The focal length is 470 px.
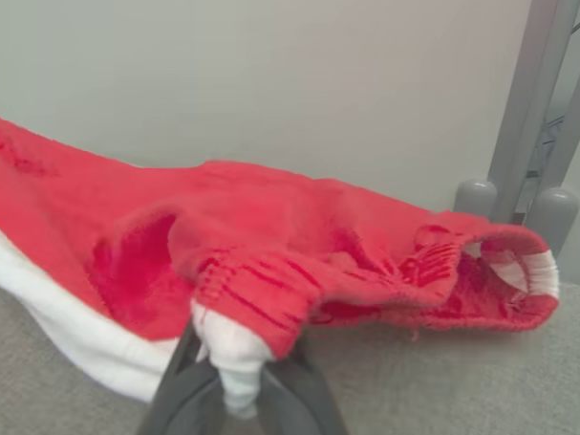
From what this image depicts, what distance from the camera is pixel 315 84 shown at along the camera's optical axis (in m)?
0.49

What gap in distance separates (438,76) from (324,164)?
0.16m

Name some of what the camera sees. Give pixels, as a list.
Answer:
- garment (293, 258)

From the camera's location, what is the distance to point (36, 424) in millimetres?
196

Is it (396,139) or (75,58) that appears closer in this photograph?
(396,139)

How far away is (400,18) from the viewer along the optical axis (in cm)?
40.8

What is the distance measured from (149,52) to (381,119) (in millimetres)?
293

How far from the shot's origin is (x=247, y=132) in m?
0.57

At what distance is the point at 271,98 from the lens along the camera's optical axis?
523 mm

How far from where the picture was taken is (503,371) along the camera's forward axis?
0.773 ft

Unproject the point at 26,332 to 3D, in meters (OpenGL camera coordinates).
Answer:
(-0.139, -0.061, -0.235)

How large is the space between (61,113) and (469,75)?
0.60m

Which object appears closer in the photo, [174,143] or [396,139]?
[396,139]

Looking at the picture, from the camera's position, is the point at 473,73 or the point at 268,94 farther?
the point at 268,94

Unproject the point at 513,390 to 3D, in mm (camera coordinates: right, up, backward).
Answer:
(102, -79, -227)

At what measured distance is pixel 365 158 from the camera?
0.52 m

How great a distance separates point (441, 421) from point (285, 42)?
378 millimetres

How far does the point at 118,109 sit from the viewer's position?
2.135 feet
